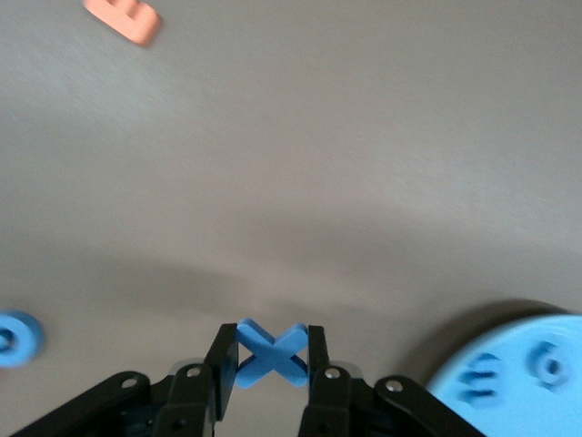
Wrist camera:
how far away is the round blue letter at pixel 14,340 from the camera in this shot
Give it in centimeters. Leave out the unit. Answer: 20.5
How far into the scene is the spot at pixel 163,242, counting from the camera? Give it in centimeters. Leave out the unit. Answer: 21.1
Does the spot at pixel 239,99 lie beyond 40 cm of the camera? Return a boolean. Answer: false
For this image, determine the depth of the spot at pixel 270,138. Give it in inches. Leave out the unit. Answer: 8.2
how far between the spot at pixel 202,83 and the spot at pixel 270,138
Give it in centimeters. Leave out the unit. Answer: 4.9
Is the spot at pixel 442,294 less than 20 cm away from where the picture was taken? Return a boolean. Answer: false
